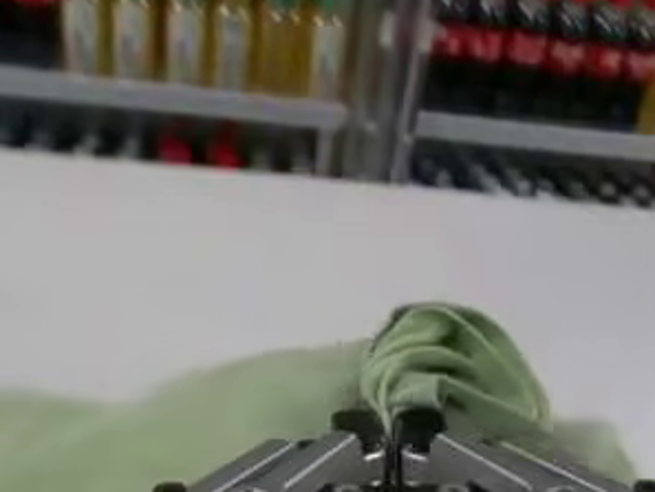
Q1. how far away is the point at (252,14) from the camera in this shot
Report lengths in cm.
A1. 111.5

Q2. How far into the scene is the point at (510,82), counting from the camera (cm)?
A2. 121.2

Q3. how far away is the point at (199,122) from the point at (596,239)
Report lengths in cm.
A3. 85.3

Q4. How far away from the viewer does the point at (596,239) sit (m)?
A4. 0.603

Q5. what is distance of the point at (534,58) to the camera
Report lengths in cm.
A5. 119.1

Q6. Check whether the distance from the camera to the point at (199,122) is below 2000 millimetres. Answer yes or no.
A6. Yes

